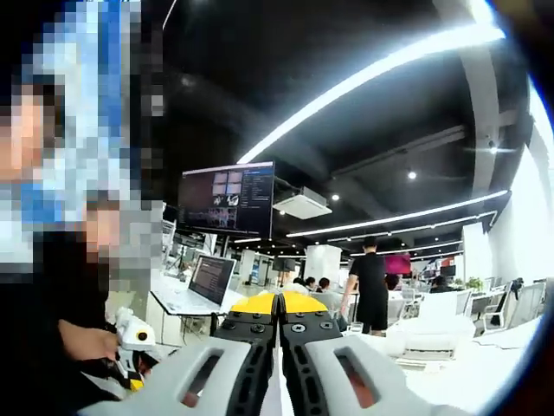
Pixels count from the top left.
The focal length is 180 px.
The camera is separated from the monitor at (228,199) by 87.0 cm.
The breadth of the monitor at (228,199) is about 34.0 cm.
